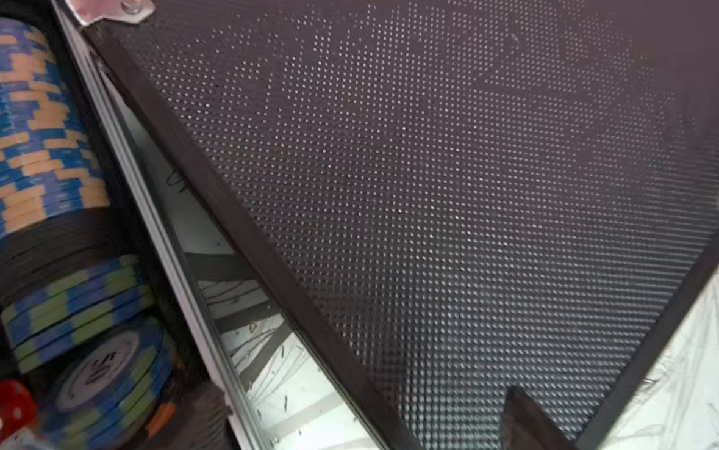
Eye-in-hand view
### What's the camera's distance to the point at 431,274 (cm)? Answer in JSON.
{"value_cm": 12.5}

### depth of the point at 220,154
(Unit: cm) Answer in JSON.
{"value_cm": 11.7}

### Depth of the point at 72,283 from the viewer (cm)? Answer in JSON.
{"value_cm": 12.3}

